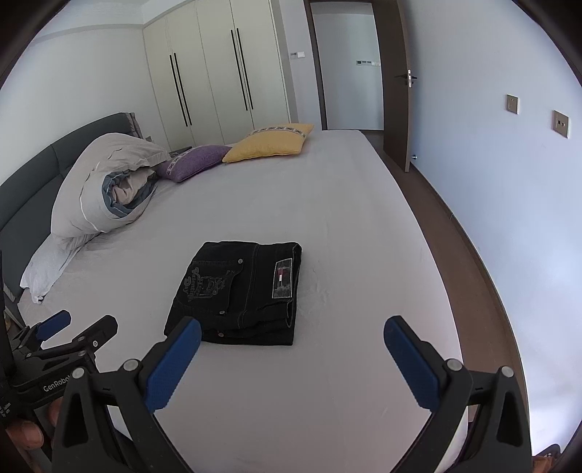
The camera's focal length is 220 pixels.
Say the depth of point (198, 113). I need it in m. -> Close to 1.984 meters.
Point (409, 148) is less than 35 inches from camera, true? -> no
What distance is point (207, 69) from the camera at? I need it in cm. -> Maybe 166.4 centimeters.
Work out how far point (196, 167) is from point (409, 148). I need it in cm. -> Looks like 202.3 centimeters.
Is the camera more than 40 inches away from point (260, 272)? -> no
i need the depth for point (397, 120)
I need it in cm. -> That's 196.4 centimeters.
